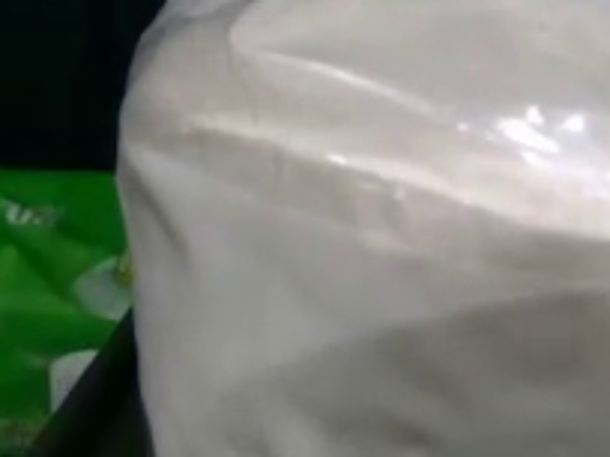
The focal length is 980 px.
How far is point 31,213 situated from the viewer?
32.5 cm

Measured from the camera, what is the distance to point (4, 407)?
0.34m

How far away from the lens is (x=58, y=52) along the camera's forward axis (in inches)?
22.23

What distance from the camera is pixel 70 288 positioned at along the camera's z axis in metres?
0.31
